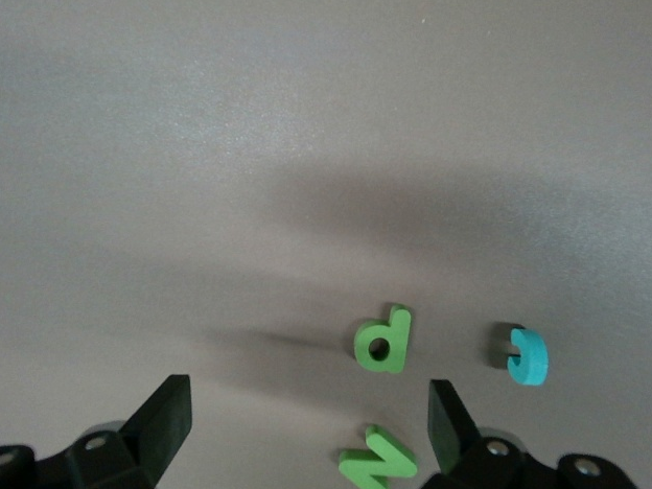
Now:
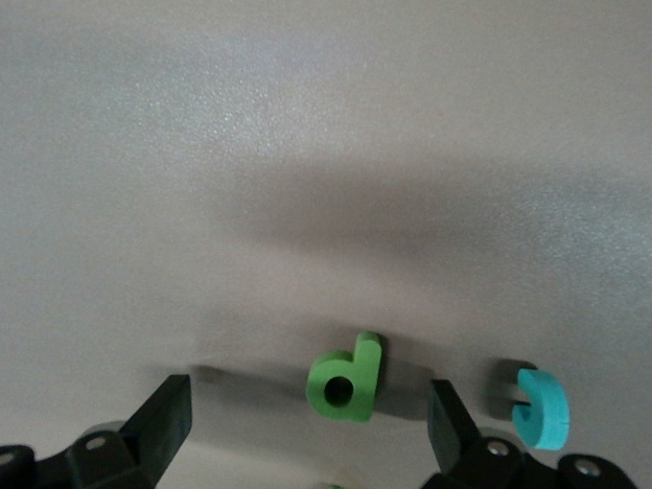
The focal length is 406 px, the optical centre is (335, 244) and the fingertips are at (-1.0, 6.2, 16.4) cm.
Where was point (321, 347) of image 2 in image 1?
[361, 314]
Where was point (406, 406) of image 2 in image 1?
[429, 359]
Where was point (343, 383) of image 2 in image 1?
[382, 343]
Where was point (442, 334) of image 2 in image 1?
[453, 304]
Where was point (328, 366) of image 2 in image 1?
[371, 330]
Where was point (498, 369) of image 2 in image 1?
[496, 329]
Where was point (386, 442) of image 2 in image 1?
[414, 388]
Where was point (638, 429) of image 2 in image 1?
[600, 371]
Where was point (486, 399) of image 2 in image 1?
[487, 353]
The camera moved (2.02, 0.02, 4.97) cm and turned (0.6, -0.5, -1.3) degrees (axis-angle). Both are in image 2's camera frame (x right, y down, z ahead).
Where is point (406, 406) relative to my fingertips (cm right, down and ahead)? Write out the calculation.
Same point in image 1: (429, 359)
Lens distortion: small
With the camera's turn undone = (429, 359) rotated by (-0.6, 0.5, 1.3) degrees = (430, 366)
Parallax in y = 366 - 406 = -40 px
Pixels from centre = 366 - 244 = 122 px
Depth = (focal length × move down - pixels from centre × move ahead) / parallax = (406 × 0.02 - 122 × 4.97) / (-40) = (8.12 - 606.34) / (-40) = -598.22 / (-40) = 15.0 cm
Right of the camera = (x - centre x) × depth / focal length = (406 - 335) × 15.0 / 406 = 2.6 cm
Down from the camera = (y - centre y) × depth / focal length = (406 - 244) × 15.0 / 406 = 6.0 cm
From the fingertips = (right, down, depth) - fingertips = (2.6, 6.0, 15.0) - (-1.0, 6.2, 16.4) = (3.6, -0.2, -1.4) cm
Is that point where the fingertips would close? maybe
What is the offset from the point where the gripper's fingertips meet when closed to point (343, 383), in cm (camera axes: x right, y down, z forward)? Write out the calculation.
Same point in image 1: (382, 343)
Lens distortion: small
With the camera's turn undone = (382, 343) rotated by (-0.6, 0.5, 1.3) degrees = (383, 349)
Parallax in x = 383 - 343 = 40 px
Pixels from centre = 383 - 335 = 48 px
Depth = (focal length × move right - pixels from centre × move ahead) / parallax = (406 × 2.02 - 48 × 4.97) / 40 = (820.12 - 238.56) / 40 = 581.56 / 40 = 14.5 cm
Right of the camera = (x - centre x) × depth / focal length = (343 - 335) × 14.5 / 406 = 0.3 cm
Down from the camera = (y - centre y) × depth / focal length = (383 - 244) × 14.5 / 406 = 5.0 cm
From the fingertips = (right, down, depth) - fingertips = (0.3, 5.0, 14.5) - (-1.0, 6.2, 16.4) = (1.3, -1.2, -1.9) cm
Is that point where the fingertips would close? maybe
